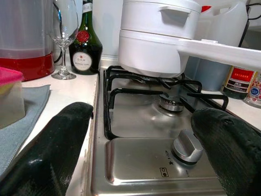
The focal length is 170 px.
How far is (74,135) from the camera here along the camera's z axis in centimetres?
7.2

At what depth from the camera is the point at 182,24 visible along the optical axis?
35.0 centimetres

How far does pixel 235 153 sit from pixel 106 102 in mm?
252

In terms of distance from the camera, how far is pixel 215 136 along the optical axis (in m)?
0.08

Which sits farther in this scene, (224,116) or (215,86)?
(215,86)

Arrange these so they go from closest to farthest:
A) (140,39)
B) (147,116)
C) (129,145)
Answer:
(129,145) < (147,116) < (140,39)

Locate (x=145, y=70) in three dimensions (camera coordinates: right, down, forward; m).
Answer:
(0.035, -0.061, 0.386)

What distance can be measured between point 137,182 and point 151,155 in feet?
0.13

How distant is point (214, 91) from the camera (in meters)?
0.53

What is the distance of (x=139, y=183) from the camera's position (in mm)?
151

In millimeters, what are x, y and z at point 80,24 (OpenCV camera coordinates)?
(-143, -210, 475)

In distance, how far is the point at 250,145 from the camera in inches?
2.39

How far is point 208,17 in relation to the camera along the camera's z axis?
476 mm

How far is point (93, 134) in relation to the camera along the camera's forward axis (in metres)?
0.23

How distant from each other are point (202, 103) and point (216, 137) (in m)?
0.34

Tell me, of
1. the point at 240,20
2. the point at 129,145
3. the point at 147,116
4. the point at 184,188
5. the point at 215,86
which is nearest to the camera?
the point at 184,188

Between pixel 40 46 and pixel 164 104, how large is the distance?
331mm

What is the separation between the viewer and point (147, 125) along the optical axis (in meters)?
0.26

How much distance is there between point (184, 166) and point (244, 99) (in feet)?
1.38

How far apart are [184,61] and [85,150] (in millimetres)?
311

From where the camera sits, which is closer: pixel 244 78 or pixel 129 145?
pixel 129 145

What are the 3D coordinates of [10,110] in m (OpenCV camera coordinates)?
(-0.159, 0.018, 0.217)

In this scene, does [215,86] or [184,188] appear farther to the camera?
[215,86]
